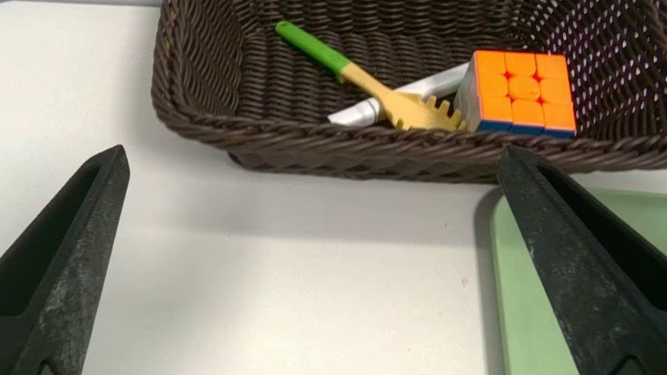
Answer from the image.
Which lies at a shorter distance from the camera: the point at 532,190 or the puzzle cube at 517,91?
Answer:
Pretty sure it's the point at 532,190.
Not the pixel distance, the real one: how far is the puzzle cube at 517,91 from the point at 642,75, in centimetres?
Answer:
7.0 centimetres or so.
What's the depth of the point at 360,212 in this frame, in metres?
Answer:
Its depth is about 0.351 metres.
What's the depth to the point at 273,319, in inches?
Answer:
I'd say 12.4 inches.
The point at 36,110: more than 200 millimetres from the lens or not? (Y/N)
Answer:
Y.
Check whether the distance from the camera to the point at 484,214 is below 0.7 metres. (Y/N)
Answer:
Y.
